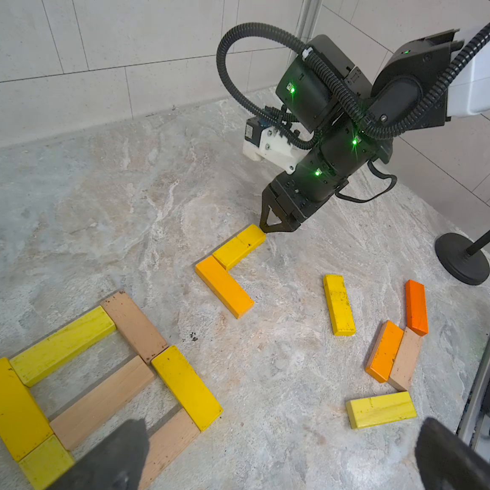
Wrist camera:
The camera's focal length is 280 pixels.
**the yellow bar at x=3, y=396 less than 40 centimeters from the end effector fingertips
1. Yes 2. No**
1

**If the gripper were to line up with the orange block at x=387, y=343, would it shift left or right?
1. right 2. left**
1

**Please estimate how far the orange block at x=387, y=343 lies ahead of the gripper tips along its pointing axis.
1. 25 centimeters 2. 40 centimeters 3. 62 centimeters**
1

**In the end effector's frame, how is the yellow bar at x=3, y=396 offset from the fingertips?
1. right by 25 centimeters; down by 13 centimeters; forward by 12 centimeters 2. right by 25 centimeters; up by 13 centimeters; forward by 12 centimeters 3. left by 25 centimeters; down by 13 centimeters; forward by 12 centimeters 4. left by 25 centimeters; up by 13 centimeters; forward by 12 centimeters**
3

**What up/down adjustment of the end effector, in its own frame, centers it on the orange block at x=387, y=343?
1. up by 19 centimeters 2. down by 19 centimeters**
2

